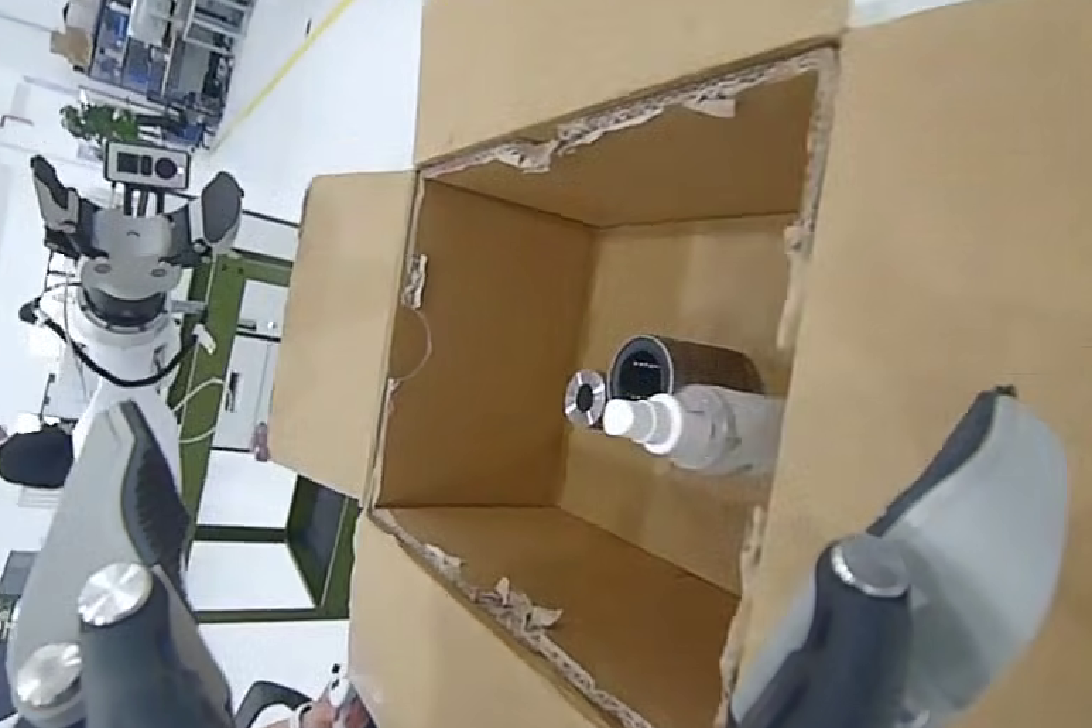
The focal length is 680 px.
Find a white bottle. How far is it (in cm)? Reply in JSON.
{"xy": [711, 429], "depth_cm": 29.3}
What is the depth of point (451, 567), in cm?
36.0
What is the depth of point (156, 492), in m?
0.106
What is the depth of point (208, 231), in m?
0.514
